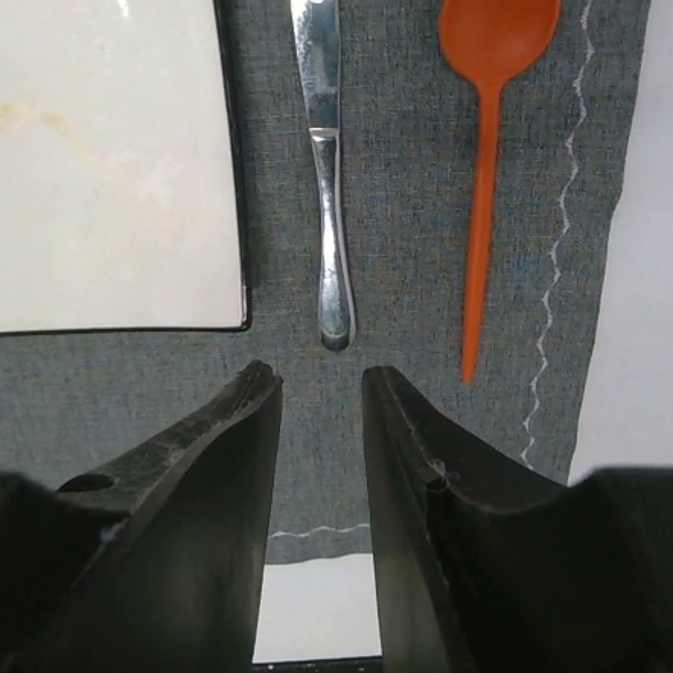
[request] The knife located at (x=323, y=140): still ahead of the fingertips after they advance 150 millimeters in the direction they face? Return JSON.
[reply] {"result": false}
